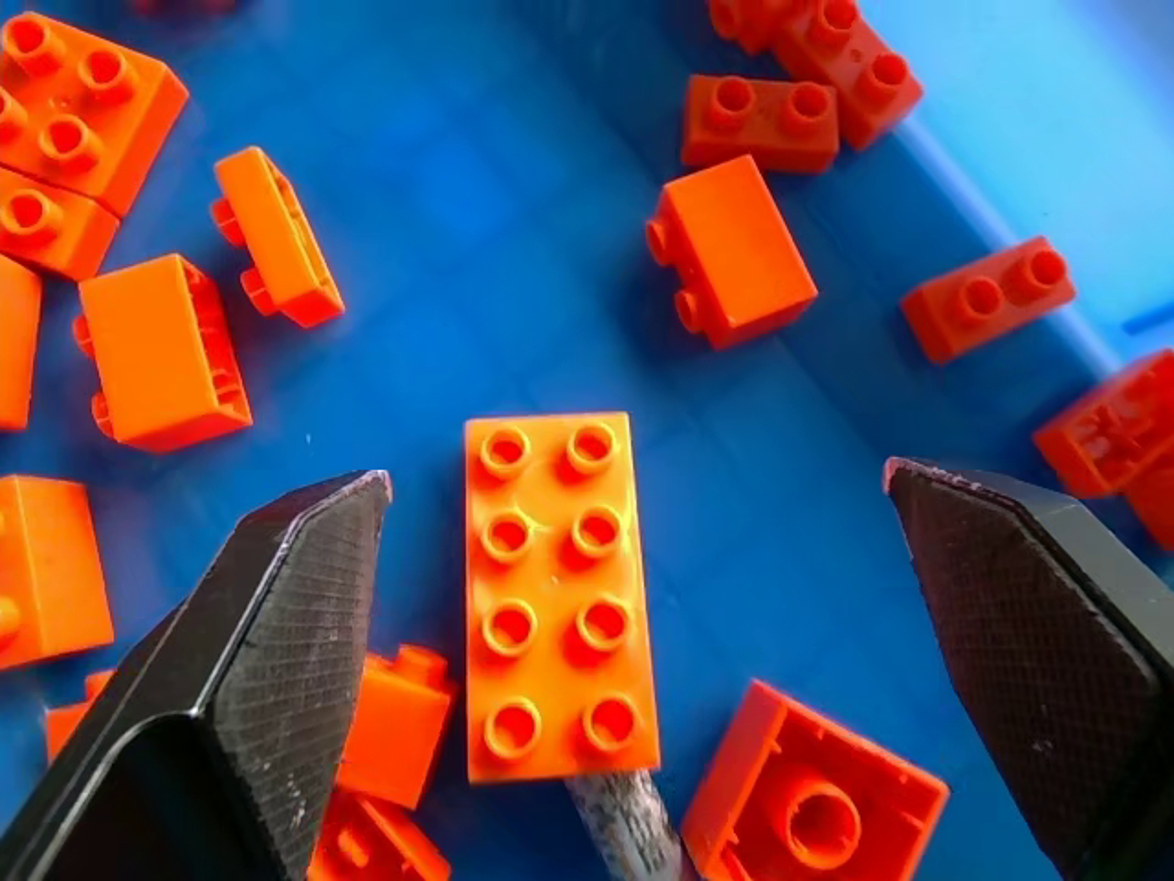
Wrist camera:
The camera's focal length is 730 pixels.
Seen from the camera, the slim silver-grey battery lies at a depth of 111 mm.
In reality, the long eight-stud brick is 28 mm wide.
A ruler laid along the long eight-stud brick would read about 57 mm.
